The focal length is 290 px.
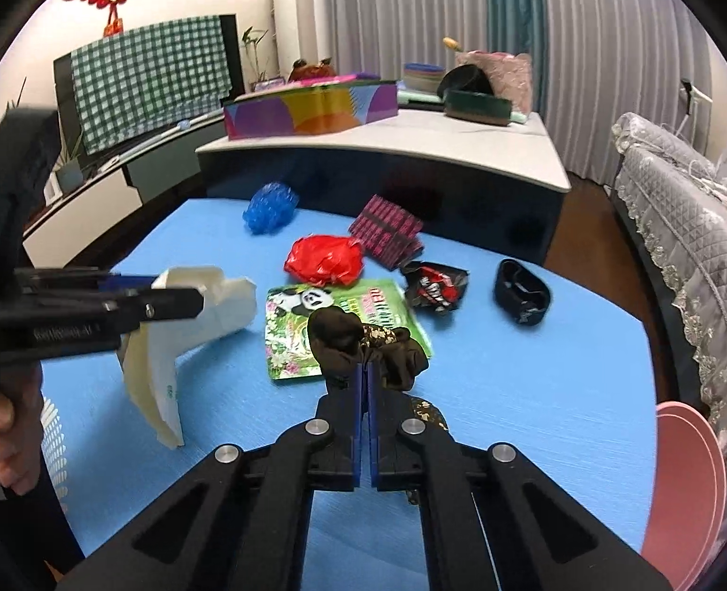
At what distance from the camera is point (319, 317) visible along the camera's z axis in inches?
5.38

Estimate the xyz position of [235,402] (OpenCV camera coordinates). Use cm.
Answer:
(-9.4, 7.8, 18.8)

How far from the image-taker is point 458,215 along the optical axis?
28.7 cm

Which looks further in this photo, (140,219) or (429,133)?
(140,219)

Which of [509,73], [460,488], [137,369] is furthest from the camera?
[509,73]

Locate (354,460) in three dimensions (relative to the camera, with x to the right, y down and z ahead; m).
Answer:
(-0.002, 0.044, 0.069)

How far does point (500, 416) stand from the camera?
16.8 centimetres

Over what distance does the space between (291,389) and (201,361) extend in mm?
89

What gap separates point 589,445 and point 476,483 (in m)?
0.16

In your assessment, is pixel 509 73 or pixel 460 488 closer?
pixel 460 488

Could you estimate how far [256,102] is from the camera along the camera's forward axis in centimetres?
35.2

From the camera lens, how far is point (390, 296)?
0.25 metres

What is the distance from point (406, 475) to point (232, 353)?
0.645 feet

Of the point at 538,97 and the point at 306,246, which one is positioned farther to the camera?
the point at 538,97

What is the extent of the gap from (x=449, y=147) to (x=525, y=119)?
437 millimetres

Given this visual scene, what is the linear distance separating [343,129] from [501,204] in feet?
0.80

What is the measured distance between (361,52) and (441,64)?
617 millimetres

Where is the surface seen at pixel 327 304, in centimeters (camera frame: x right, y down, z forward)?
(-3.0, 0.8, 23.8)

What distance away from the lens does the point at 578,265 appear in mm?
784

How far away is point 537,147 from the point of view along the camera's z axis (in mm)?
330

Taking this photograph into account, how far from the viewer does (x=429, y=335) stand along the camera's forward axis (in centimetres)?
22.3

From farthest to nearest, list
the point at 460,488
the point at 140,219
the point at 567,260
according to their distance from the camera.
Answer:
the point at 140,219 > the point at 567,260 > the point at 460,488

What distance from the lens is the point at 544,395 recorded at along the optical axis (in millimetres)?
173
